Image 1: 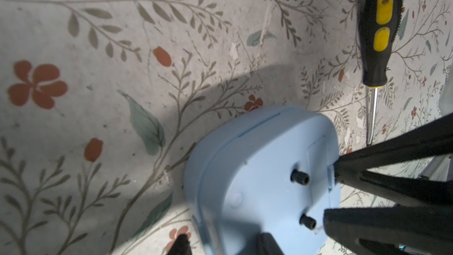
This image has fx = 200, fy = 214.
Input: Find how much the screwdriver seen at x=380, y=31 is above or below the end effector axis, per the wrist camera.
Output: Up 81 millimeters.
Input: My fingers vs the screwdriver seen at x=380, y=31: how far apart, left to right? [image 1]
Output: Right 130 millimeters.
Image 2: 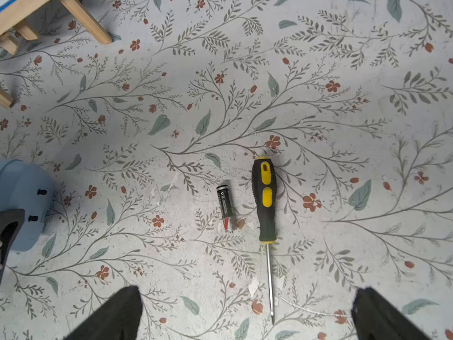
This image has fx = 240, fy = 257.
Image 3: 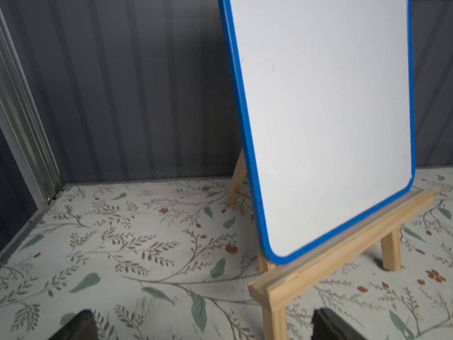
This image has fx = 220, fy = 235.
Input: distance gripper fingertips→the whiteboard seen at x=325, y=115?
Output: 169 millimeters.
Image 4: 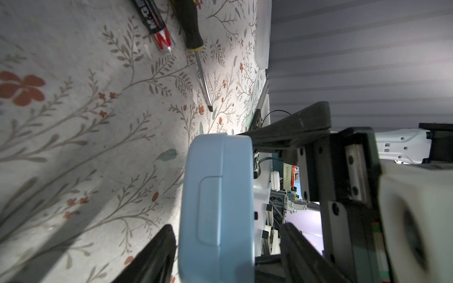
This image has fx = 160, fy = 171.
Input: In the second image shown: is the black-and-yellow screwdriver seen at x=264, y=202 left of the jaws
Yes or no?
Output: No.
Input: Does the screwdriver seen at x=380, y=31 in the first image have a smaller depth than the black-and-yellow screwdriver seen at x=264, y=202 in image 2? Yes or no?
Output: Yes.
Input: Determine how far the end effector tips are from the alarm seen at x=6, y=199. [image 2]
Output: 292 millimeters.
